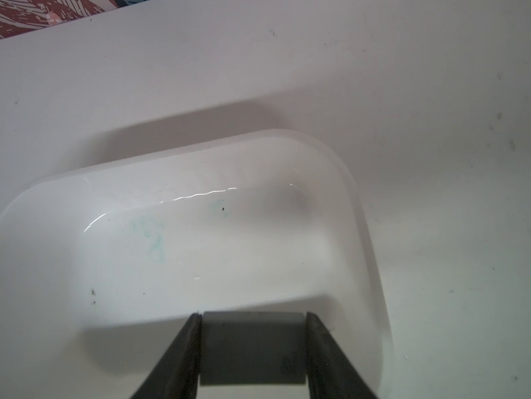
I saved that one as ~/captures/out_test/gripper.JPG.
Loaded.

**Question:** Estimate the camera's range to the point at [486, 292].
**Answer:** 183mm

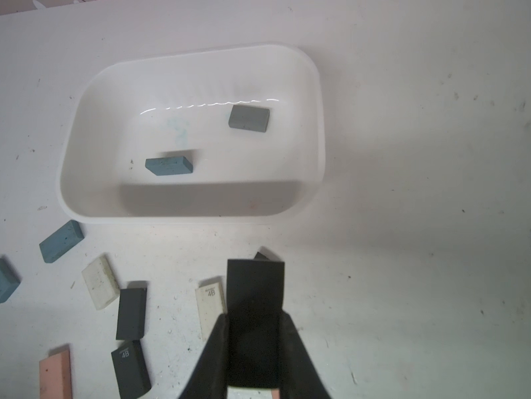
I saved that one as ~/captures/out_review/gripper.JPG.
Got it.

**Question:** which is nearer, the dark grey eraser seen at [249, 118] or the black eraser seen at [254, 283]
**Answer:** the black eraser

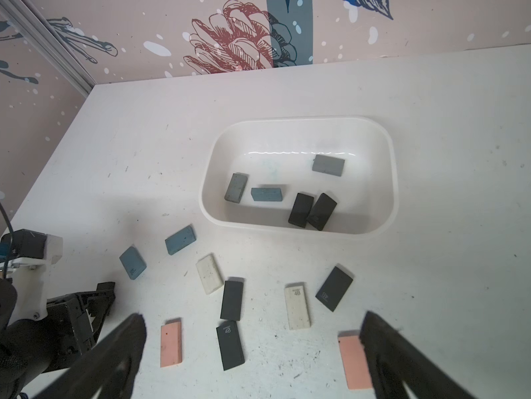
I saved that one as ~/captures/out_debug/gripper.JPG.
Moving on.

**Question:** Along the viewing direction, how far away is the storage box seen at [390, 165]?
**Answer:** 280mm

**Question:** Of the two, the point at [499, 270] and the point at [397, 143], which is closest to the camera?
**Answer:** the point at [499, 270]

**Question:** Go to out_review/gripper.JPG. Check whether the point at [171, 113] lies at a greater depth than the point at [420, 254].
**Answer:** yes

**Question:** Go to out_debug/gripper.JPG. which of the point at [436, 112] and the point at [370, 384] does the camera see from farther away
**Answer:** the point at [436, 112]

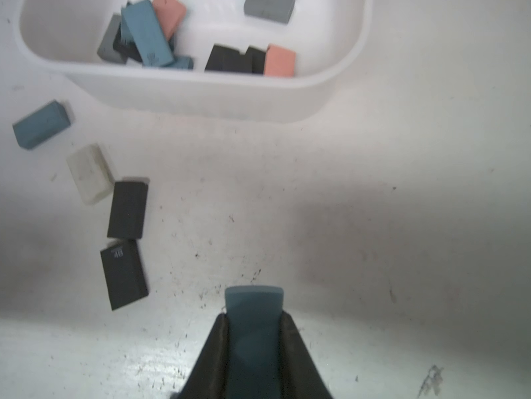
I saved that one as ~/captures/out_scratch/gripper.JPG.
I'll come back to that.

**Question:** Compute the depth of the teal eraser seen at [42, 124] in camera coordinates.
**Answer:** 191mm

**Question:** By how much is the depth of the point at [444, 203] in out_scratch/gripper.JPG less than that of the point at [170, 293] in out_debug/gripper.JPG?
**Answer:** 135mm

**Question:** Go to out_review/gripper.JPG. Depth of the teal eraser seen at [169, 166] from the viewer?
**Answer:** 237mm

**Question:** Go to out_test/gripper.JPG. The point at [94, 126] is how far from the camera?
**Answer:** 222mm

